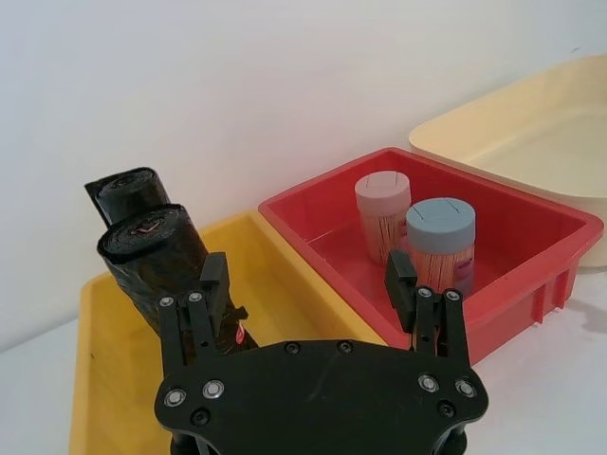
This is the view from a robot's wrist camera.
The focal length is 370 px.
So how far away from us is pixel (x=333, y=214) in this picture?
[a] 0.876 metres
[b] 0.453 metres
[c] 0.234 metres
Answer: [b] 0.453 metres
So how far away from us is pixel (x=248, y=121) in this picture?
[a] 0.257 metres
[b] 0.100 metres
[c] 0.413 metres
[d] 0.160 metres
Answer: [c] 0.413 metres
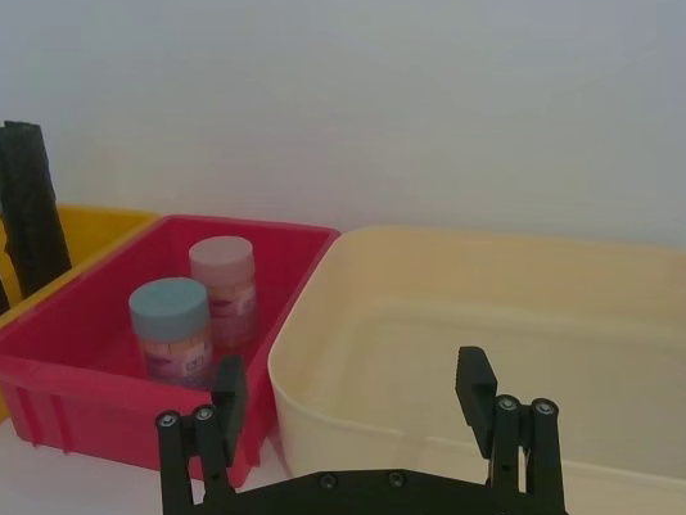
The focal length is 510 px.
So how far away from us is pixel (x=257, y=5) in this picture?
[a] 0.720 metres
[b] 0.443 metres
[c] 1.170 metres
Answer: [b] 0.443 metres
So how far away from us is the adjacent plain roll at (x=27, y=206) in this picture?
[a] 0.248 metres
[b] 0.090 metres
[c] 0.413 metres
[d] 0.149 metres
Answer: [c] 0.413 metres
